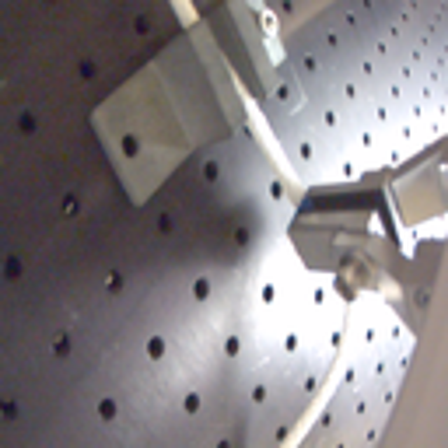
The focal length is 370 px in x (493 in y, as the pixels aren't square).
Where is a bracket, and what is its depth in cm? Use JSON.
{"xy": [176, 106], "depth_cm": 12.6}
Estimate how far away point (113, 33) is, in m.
0.12
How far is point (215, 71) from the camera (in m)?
0.11
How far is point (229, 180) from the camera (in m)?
0.15
